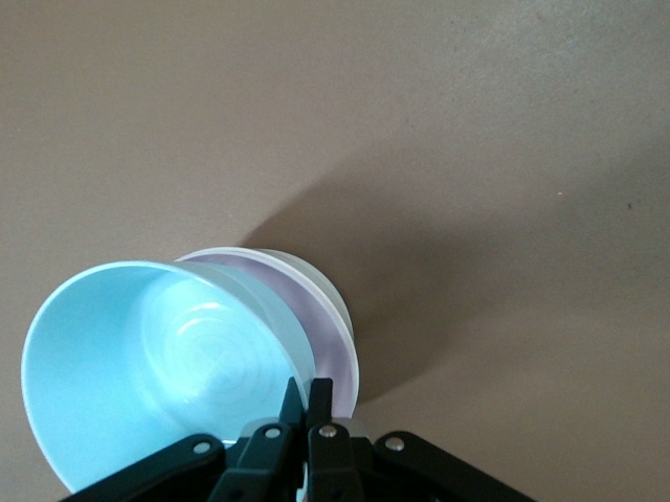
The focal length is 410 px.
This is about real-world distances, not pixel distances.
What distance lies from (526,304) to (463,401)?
65 millimetres

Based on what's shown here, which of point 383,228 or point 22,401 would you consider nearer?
point 383,228

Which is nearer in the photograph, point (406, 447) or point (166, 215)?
point (406, 447)

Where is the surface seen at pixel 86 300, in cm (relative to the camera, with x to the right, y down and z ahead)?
(-10.1, 1.9, 16.2)

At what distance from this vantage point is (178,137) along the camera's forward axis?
8.87 inches

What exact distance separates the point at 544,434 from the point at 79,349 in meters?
0.24

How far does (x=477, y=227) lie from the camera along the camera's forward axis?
20.2cm

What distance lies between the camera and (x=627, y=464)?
21.3 centimetres

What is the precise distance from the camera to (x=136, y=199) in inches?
9.39

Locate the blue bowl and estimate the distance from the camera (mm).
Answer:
(158,366), 196 mm

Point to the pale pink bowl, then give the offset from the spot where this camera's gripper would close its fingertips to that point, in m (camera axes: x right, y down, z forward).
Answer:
(333, 346), offset (0.009, -0.016, 0.026)

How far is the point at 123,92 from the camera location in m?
0.23

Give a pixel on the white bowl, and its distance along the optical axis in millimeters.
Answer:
(315, 280), 207 millimeters

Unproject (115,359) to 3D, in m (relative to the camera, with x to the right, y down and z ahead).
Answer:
(-0.104, 0.050, 0.189)

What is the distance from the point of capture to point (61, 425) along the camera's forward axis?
0.561 ft

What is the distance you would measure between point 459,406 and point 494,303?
0.06 meters

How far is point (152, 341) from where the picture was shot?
0.19 meters

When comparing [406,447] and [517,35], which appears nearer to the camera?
[406,447]

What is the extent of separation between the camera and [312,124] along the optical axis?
208 millimetres

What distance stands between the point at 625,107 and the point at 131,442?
272 mm
